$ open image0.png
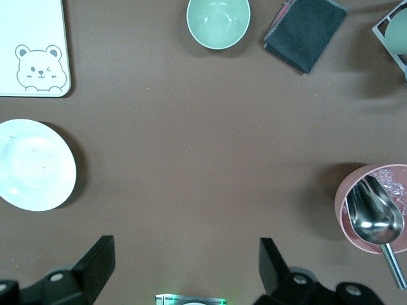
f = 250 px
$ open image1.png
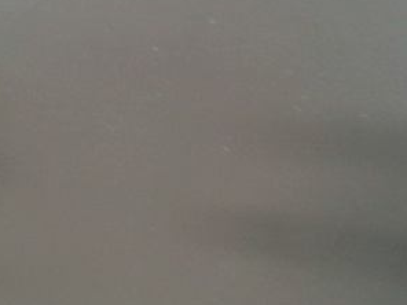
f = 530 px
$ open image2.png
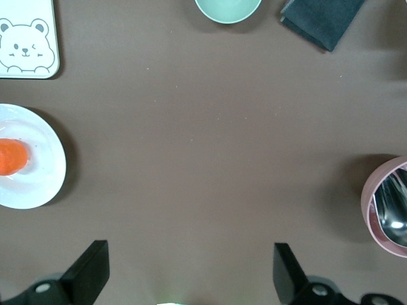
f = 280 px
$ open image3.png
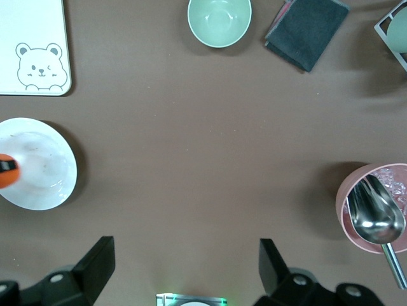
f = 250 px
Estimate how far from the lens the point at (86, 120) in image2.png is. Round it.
Estimated at 58 centimetres.
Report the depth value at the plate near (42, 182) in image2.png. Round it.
Looks like 62 centimetres.
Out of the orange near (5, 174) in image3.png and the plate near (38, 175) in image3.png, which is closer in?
The closer one is the orange.
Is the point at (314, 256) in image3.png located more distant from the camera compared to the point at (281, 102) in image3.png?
Yes
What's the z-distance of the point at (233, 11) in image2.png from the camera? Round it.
49 centimetres or so.
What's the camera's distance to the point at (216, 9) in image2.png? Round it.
It's 50 centimetres away.
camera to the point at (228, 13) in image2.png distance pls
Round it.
Around 50 centimetres.
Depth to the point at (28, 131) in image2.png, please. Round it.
Around 59 centimetres.
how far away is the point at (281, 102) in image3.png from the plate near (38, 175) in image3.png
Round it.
Estimated: 61 centimetres.
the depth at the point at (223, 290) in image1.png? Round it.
Around 52 centimetres.
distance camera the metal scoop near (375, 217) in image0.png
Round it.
51 centimetres or so.
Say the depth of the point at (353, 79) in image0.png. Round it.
Close to 52 centimetres.
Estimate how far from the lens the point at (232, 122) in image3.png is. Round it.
I'd estimate 56 centimetres.
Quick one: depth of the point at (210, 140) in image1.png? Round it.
48 centimetres, roughly.
